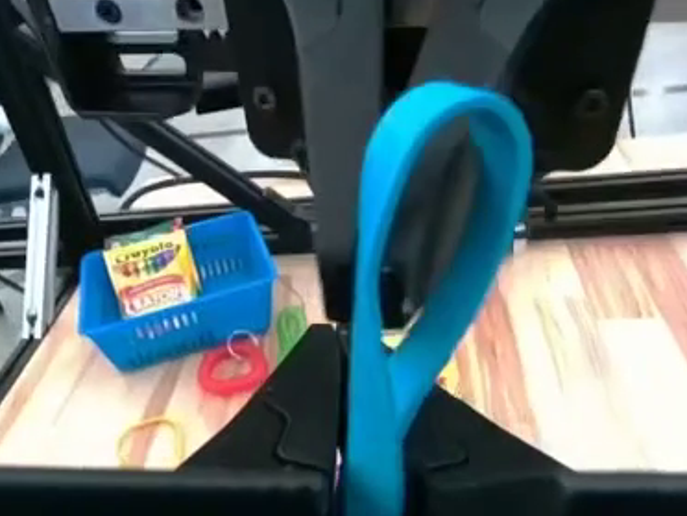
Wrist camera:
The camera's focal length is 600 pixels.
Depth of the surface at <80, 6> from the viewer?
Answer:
Approx. 132 mm.
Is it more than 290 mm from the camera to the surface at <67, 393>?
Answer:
Yes.
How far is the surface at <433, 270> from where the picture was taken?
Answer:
Approx. 70 mm.
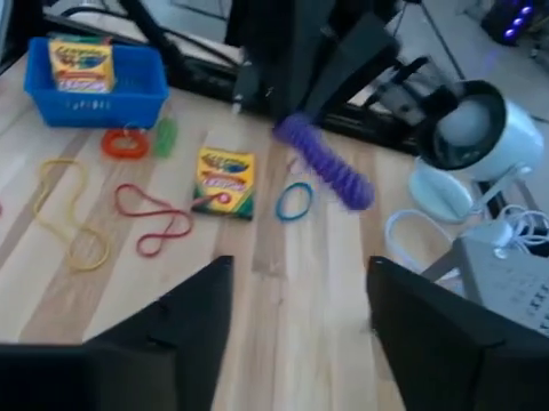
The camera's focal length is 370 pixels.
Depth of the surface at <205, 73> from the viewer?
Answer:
Approx. 569 mm.
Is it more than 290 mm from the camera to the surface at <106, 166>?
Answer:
Yes.
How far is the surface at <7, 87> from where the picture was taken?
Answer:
Approx. 461 mm.
